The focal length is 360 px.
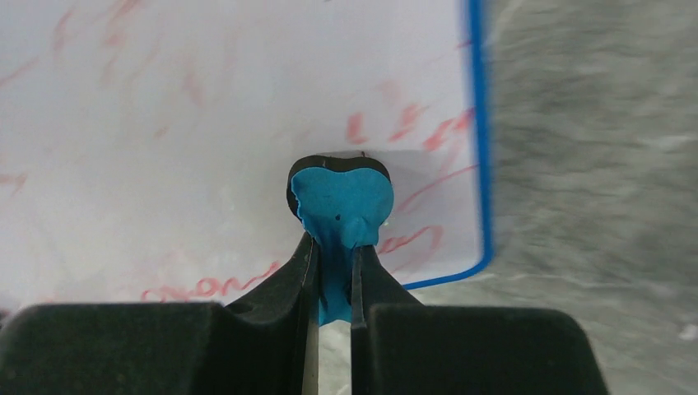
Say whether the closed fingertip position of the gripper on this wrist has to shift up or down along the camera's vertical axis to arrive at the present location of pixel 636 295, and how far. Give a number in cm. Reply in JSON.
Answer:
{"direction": "down", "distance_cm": 2.8}

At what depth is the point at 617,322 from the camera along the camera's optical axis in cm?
16.9

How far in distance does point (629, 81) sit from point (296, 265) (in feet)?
0.551

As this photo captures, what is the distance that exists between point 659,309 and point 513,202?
78mm

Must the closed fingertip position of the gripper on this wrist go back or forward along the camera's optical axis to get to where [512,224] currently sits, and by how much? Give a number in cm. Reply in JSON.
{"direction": "forward", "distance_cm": 4.0}

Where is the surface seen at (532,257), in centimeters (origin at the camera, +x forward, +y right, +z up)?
(18.5, 9.2, -3.2)

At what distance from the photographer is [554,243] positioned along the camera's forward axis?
0.179 meters

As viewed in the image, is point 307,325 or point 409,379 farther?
point 307,325

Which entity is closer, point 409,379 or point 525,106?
point 409,379

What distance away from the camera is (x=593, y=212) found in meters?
0.170

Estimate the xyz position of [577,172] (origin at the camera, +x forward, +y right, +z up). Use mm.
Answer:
(173, 108, 11)

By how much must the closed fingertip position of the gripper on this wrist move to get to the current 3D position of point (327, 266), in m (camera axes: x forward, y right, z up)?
(-0.022, -0.004, -0.006)

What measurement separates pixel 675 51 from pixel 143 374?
0.696 feet

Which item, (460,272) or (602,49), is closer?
(602,49)

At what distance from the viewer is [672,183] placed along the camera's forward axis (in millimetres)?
155

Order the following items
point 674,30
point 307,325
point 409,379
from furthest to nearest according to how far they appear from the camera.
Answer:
point 674,30 > point 307,325 > point 409,379

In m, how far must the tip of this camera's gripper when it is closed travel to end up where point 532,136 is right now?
0.112

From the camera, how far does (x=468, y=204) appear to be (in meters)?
0.193

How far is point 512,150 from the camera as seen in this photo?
18.6cm

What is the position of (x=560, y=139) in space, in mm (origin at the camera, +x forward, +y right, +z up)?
(175, 101, 28)

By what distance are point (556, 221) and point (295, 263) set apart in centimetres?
13.9

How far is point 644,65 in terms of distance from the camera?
157 millimetres

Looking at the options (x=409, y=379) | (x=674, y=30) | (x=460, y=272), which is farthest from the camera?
(x=460, y=272)

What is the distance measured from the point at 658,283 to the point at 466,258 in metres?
0.086

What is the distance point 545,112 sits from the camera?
0.582 ft

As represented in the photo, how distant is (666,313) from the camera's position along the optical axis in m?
0.160

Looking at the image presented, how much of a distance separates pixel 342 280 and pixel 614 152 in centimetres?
14.0
